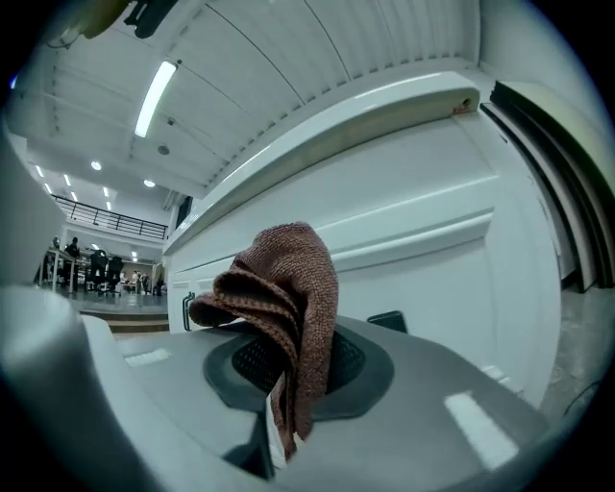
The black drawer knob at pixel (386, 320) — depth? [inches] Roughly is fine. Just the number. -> 4
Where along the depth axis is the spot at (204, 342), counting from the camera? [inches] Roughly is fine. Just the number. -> 2
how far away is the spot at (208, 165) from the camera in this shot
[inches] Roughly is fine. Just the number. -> 101
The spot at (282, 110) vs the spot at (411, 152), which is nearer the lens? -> spot at (411, 152)
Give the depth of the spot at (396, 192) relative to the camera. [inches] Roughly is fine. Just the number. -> 5
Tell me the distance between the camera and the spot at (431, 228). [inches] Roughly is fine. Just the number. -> 4
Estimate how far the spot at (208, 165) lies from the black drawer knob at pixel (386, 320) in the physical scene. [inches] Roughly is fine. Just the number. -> 146
